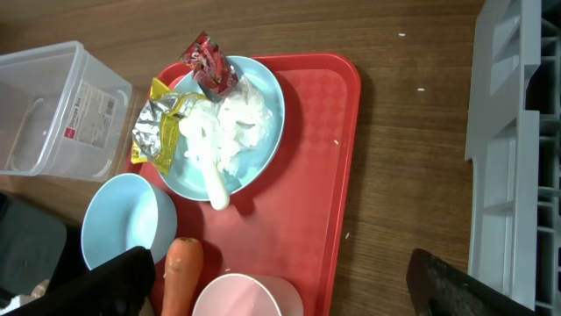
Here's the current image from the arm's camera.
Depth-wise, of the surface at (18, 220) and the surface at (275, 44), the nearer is the surface at (275, 44).
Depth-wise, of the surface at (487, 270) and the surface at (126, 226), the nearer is the surface at (487, 270).
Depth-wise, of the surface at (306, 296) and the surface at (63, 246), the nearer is the surface at (306, 296).
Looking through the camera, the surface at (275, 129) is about 32 cm away.
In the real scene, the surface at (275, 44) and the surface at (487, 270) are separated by 32 cm, point to point.
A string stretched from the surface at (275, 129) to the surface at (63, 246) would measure 31 cm.
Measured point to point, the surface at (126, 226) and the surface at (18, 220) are 25 cm apart.
